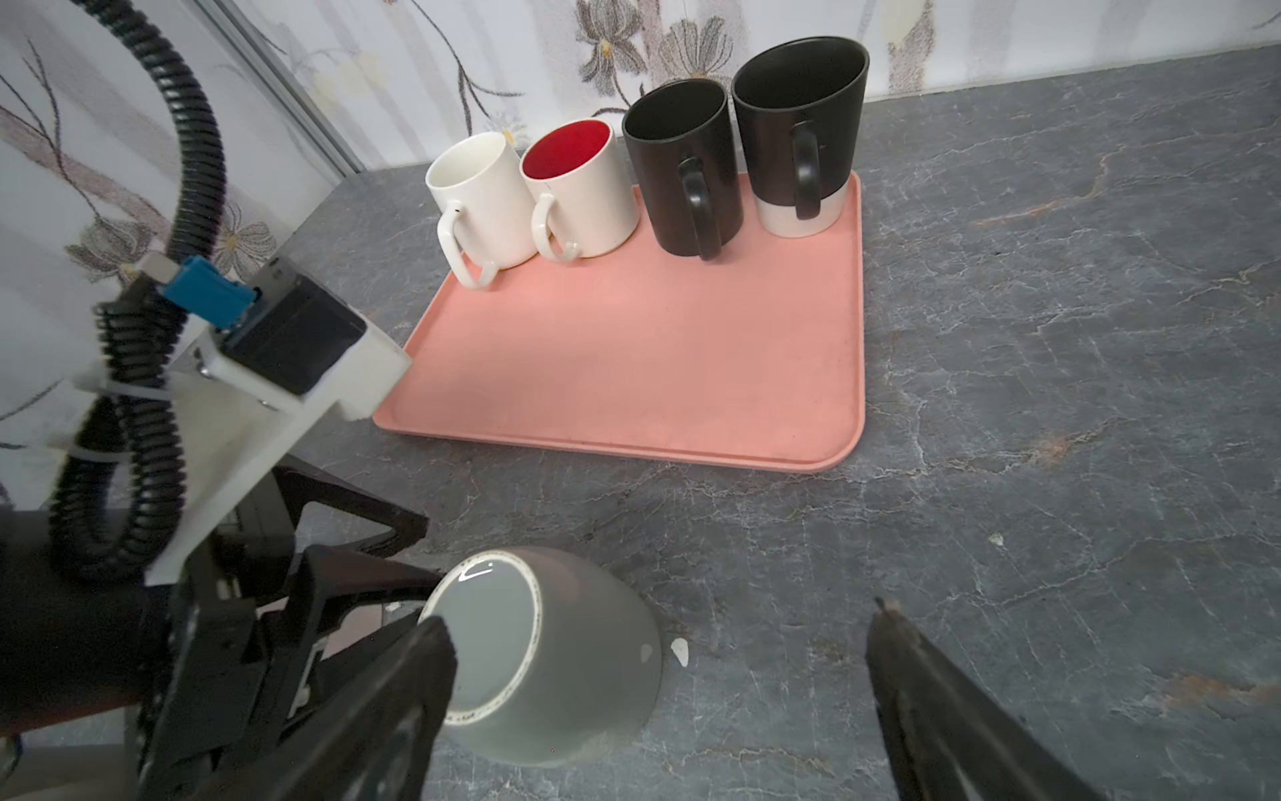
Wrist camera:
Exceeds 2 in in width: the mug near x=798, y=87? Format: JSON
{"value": true}
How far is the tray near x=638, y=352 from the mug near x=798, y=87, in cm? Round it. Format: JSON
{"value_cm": 22}
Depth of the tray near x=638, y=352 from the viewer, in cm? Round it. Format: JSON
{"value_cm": 34}
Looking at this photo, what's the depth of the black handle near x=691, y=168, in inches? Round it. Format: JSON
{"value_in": 12}
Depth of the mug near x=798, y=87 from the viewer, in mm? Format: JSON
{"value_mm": 333}
